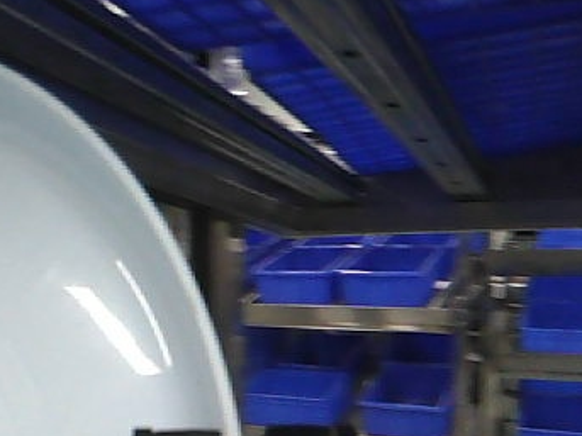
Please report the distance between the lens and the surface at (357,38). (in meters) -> Estimated at 0.466 m.
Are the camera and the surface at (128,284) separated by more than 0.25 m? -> no
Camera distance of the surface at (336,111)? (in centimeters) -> The camera is 75.7 cm from the surface at (336,111).
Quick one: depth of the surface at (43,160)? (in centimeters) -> 19.3 cm from the camera.
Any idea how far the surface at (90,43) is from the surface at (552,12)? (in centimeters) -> The distance is about 28.6 cm.
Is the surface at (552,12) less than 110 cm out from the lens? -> yes
